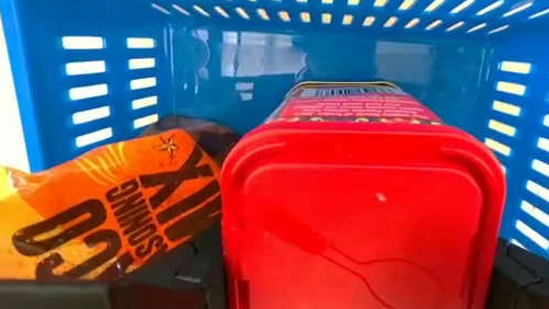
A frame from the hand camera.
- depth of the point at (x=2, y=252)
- 7.3 centimeters
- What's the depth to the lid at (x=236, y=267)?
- 6.7 centimeters
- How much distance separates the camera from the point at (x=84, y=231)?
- 8.4 centimeters
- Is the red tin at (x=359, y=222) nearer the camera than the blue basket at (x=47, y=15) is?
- Yes
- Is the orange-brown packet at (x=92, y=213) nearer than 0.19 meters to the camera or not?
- Yes
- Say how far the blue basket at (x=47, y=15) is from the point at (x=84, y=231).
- 5.5 centimeters
